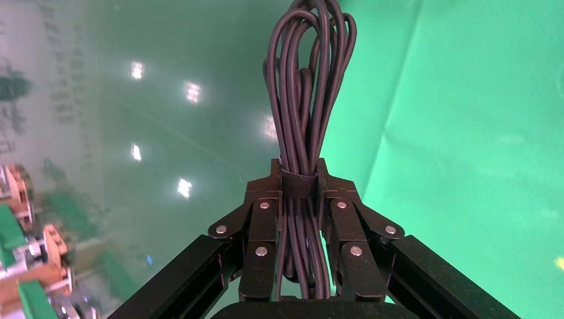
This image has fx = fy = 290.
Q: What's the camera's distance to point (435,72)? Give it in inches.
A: Depth: 9.3 in.
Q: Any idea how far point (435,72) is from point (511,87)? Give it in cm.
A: The distance is about 5.3 cm.
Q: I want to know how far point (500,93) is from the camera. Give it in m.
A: Depth: 0.213 m.
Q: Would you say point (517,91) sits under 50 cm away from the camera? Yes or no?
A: Yes
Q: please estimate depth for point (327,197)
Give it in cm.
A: Maybe 13.0 cm.
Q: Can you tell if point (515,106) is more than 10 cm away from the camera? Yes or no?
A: Yes
